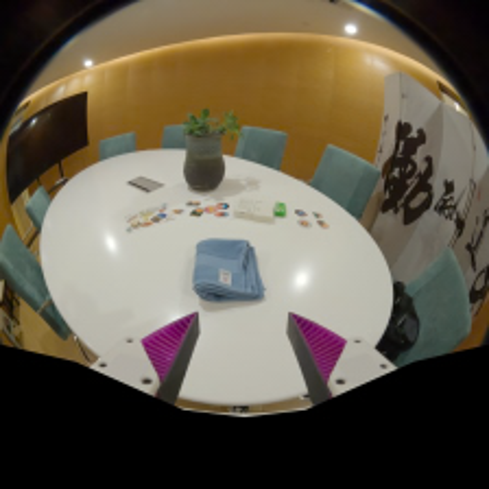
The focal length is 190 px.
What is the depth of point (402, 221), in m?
1.113
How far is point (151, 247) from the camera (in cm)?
57.3
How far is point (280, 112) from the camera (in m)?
2.342
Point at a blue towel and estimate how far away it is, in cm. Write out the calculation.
Position in the image: (225, 269)
Opposite edges: (195, 270), (256, 270)
Size in pixels = 256 - 195 = 61 px
Real size ≈ 16.0 cm
Distance from the camera = focal length · real size / size in pixels = 190 · 16.0 / 61 = 49.8 cm
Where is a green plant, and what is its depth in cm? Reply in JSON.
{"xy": [204, 125], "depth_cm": 70.8}
